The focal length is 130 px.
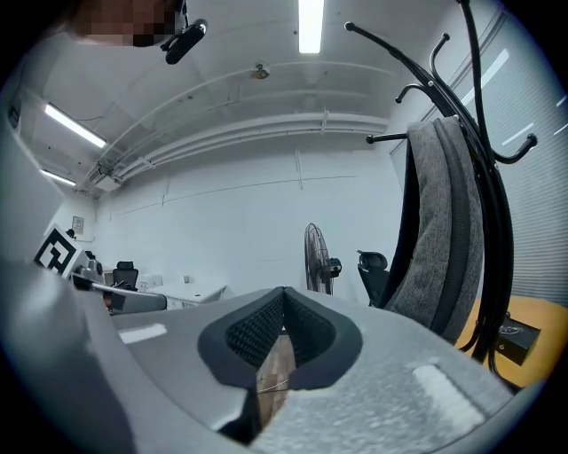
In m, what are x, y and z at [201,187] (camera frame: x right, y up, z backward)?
(-1.264, 0.559, -1.859)

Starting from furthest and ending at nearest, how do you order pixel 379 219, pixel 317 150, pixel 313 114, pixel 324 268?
pixel 317 150, pixel 379 219, pixel 313 114, pixel 324 268

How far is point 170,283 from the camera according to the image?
162.3cm

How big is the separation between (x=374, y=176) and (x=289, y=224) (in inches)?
55.09

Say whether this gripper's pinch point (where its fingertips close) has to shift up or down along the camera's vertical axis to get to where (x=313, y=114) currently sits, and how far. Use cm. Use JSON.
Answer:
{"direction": "up", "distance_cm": 130.9}

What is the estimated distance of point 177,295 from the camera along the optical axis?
3.676 feet

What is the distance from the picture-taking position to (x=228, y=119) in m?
1.712

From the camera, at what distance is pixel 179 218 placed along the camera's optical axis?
1.798 metres

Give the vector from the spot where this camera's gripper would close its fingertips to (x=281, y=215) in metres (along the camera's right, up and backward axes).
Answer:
(-0.015, 0.162, -1.597)

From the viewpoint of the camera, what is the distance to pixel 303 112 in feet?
5.281

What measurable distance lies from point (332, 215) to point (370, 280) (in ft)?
2.925

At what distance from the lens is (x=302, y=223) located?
1.662m

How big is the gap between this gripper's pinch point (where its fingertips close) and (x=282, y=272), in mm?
1587

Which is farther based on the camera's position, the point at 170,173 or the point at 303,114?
the point at 170,173

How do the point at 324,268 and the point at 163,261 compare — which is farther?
the point at 163,261

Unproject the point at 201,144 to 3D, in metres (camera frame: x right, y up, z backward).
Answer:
(-1.102, 1.064, -1.499)

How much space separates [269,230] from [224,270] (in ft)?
2.635

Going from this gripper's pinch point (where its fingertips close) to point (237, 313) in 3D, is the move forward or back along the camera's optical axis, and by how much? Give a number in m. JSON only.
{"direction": "back", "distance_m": 0.041}

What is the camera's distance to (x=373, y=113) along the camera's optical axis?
4.706 ft

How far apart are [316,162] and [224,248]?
1735 millimetres

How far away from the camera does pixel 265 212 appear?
172.4cm

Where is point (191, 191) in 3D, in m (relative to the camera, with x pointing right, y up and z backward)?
(-1.465, 0.502, -1.862)

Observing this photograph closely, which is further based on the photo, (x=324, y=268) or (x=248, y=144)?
(x=248, y=144)

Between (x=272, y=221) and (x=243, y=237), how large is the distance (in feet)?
1.423

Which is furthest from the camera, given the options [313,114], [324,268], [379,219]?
[379,219]

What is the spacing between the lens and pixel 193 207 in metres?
1.809

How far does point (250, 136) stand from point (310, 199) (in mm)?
1132
